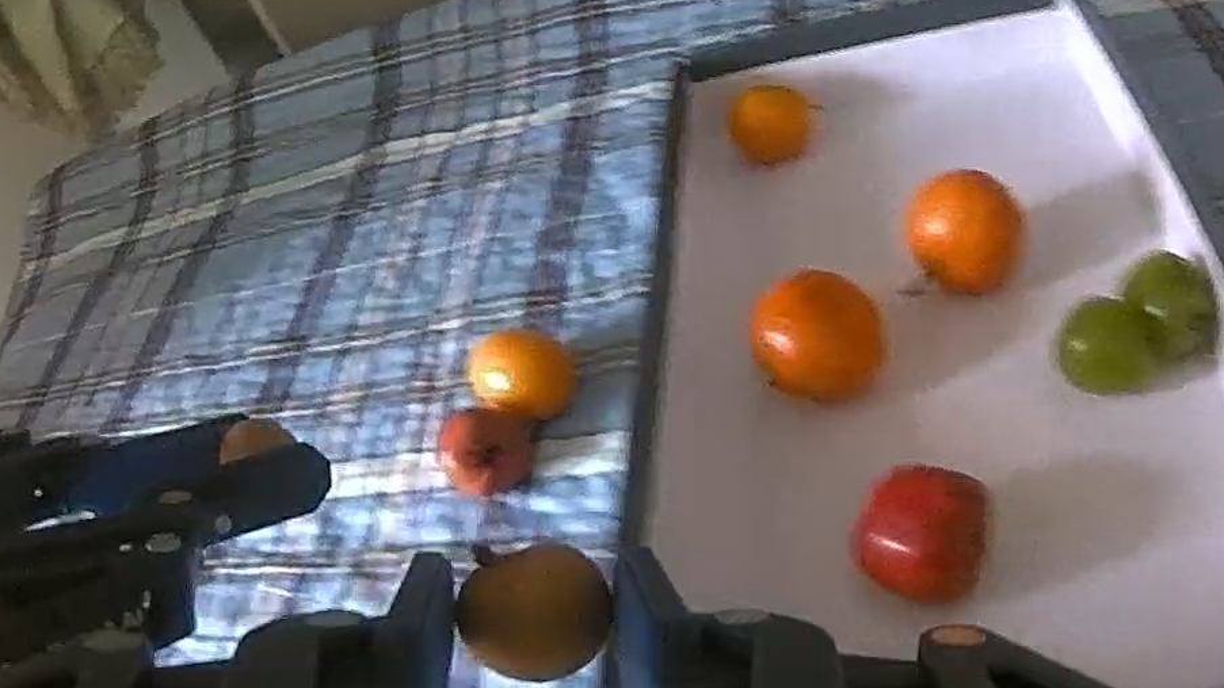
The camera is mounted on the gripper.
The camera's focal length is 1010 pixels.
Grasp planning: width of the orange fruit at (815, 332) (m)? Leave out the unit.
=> 0.040
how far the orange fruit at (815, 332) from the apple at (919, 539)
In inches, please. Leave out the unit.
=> 3.1
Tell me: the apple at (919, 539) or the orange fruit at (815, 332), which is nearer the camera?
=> apple
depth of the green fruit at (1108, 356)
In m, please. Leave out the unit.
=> 0.245
